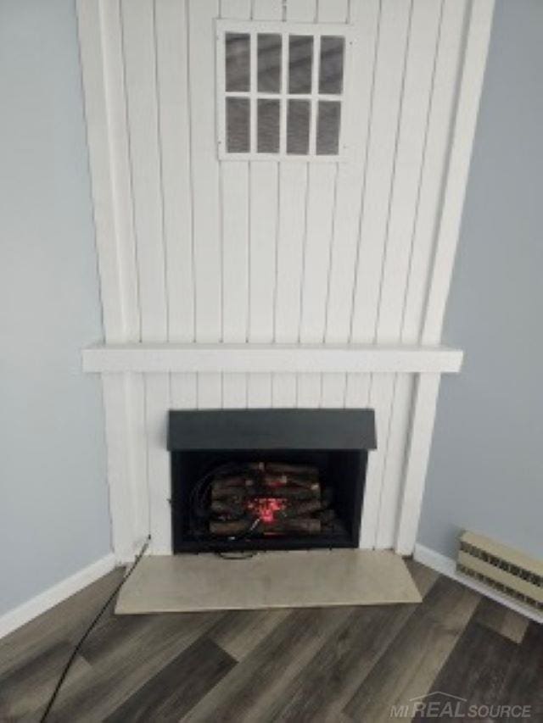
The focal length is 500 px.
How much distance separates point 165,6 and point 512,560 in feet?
7.73

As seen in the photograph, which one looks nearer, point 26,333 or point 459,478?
point 26,333

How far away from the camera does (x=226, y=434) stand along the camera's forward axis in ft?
6.66

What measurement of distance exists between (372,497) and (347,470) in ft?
0.52

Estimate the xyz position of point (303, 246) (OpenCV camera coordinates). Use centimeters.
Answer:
(12, -44, 188)

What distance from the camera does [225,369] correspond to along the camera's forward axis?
1.94 m

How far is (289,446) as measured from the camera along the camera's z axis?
2.04m

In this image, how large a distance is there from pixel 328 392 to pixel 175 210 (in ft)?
3.11

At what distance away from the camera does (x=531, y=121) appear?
5.45 feet

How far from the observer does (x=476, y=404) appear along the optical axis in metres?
2.00

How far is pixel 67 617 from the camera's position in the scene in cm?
194

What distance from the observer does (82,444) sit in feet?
6.47

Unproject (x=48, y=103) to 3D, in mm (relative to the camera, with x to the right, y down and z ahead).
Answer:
(-715, -828, 1596)

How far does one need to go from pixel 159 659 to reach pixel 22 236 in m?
1.55

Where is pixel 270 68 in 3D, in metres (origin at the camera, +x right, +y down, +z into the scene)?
(0.00, -0.97, 1.64)

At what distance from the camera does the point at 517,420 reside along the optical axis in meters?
1.90

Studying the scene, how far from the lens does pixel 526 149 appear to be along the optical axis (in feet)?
5.54

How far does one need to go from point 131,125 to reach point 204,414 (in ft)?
3.62

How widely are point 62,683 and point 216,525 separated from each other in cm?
80

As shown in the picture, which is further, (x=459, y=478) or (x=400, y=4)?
(x=459, y=478)

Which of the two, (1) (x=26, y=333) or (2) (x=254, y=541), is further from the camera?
(2) (x=254, y=541)
